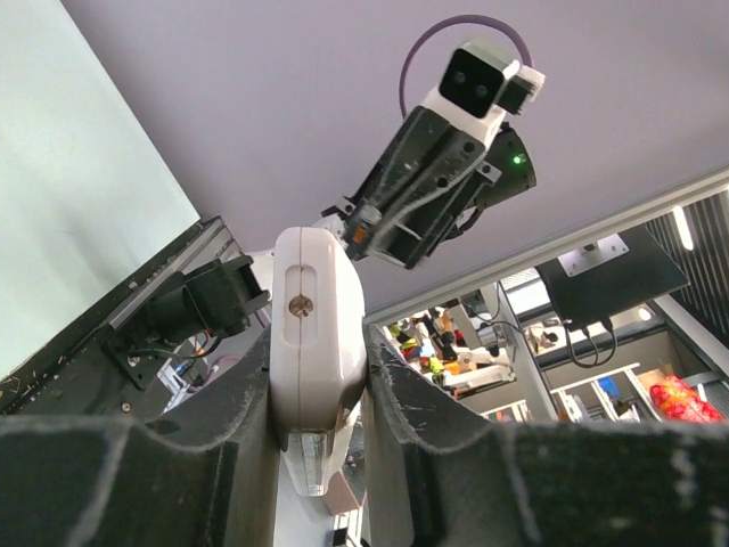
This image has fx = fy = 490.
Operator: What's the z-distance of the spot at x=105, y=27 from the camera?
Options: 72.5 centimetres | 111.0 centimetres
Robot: 72.5 centimetres
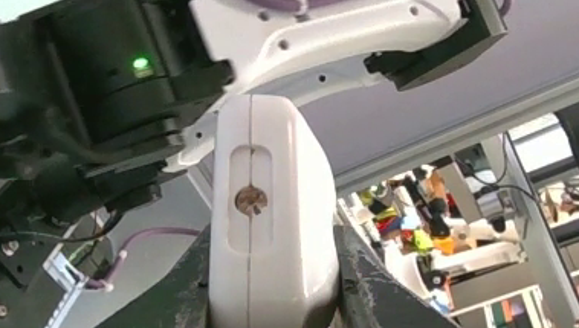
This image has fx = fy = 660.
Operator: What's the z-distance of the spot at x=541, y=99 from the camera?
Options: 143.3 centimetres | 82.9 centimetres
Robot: 82.9 centimetres
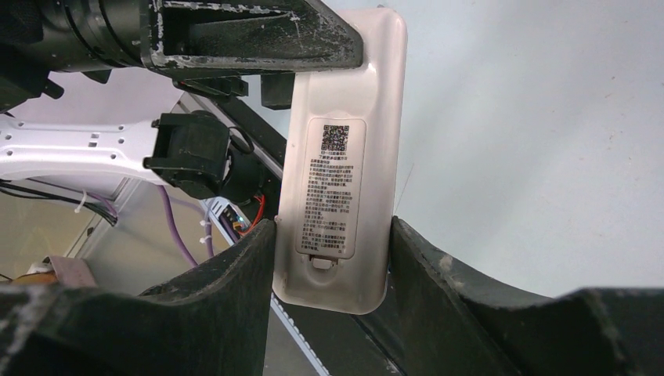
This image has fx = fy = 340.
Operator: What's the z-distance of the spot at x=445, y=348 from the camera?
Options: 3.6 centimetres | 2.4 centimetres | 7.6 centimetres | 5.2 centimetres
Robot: 7.6 centimetres
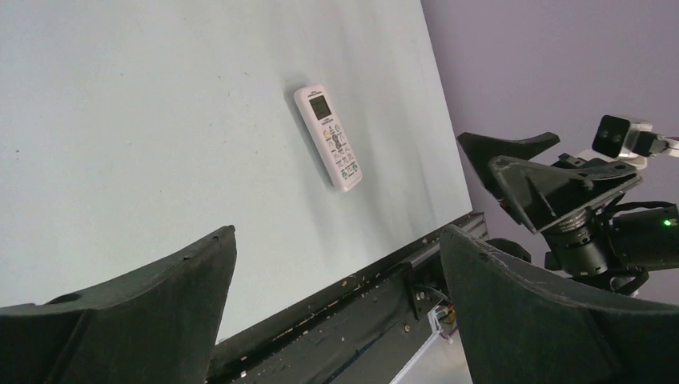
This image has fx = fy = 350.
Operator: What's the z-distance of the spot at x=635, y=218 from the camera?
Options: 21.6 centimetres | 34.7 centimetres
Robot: 34.7 centimetres
